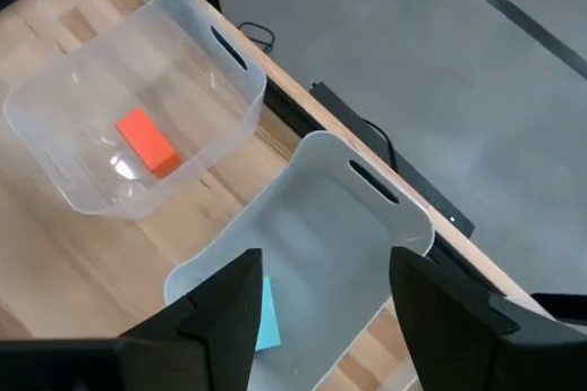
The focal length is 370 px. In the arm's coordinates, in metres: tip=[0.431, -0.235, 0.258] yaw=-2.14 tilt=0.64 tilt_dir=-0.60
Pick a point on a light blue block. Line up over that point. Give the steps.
Light blue block: at (270, 340)
Where the gripper would land: (300, 293)
Error right in the picture: about -0.027 m
Error up in the picture: about -0.041 m
Picture right, in the arm's axes = (cos(yaw), sin(yaw)) = (cos(-2.14), sin(-2.14)) = (-0.539, -0.842)
Picture up, in the arm's axes = (-sin(yaw), cos(yaw)) = (0.842, -0.539)
Move = error right * picture right + error up * picture up = -0.027 * (-0.539, -0.842) + (-0.041) * (0.842, -0.539) = (-0.020, 0.045) m
Goal = tip + move = (0.431, -0.235) + (-0.020, 0.045) = (0.411, -0.190) m
Length of the move = sqrt((-0.020)^2 + 0.045^2) = 0.049 m
Lined up to begin with (within 0.02 m)? 0.049 >= 0.02, so no
